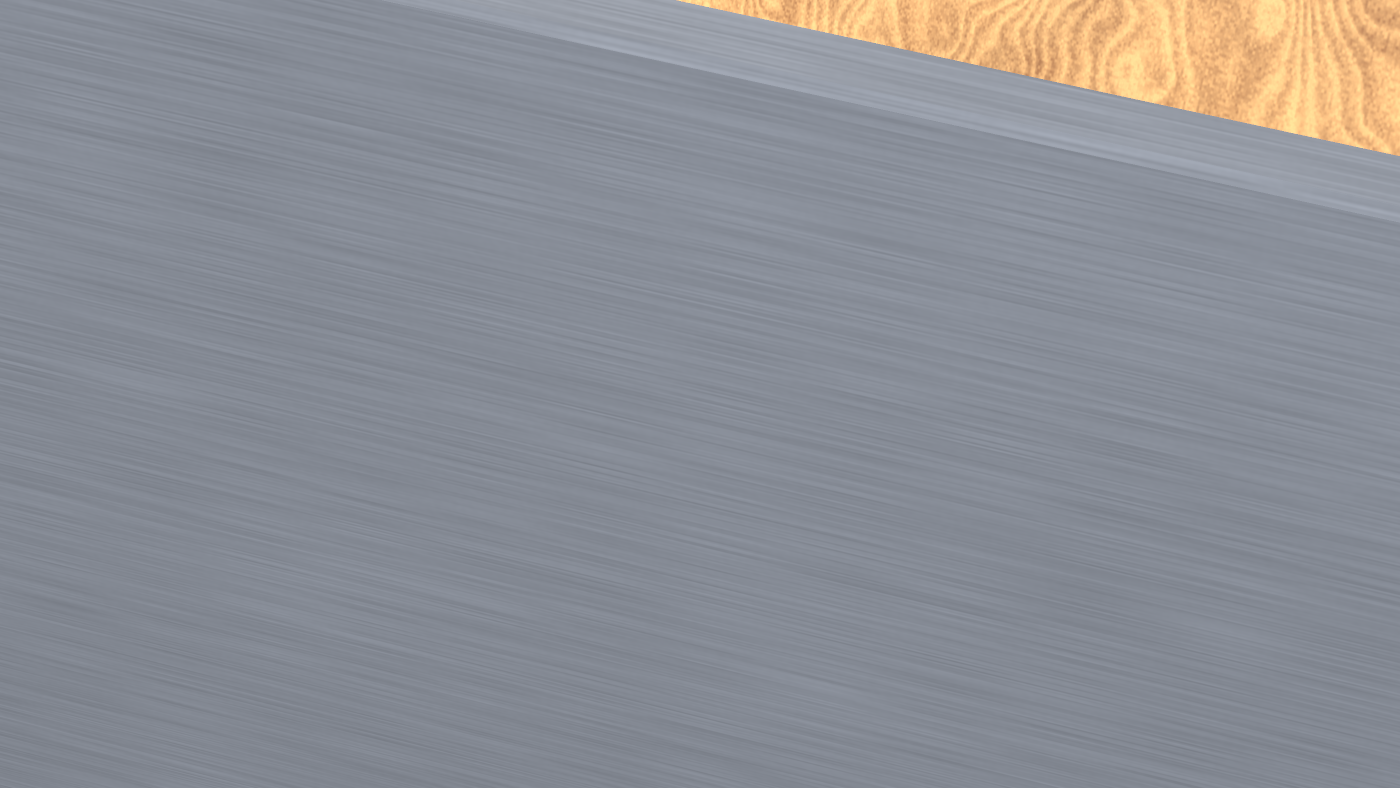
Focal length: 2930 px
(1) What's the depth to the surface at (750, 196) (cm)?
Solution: The picture puts the surface at (750, 196) at a depth of 27.1 centimetres.
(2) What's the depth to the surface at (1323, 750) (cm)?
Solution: The picture puts the surface at (1323, 750) at a depth of 31.3 centimetres.
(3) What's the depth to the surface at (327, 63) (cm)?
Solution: The picture puts the surface at (327, 63) at a depth of 27.2 centimetres.
